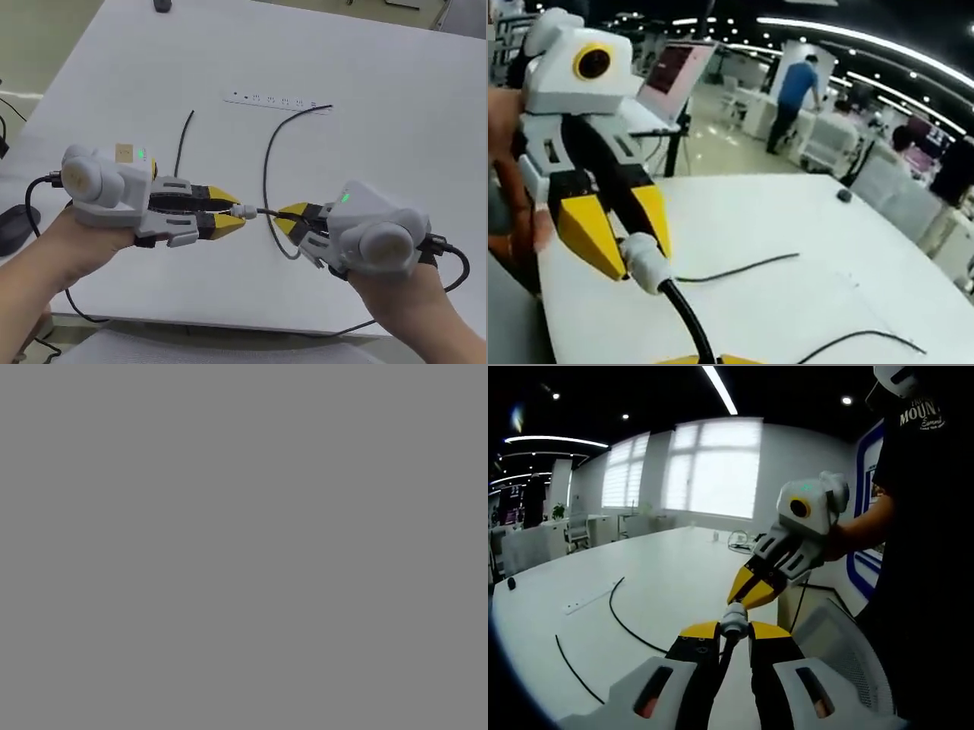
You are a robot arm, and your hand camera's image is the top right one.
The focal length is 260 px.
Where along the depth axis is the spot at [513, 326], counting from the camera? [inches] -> approximately 8.0 in
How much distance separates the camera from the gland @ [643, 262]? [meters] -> approximately 0.111 m
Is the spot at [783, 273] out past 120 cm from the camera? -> no
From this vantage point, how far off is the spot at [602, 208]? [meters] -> approximately 0.123 m
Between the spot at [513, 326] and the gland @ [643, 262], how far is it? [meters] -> approximately 0.291 m
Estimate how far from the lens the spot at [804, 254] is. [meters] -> approximately 0.572 m
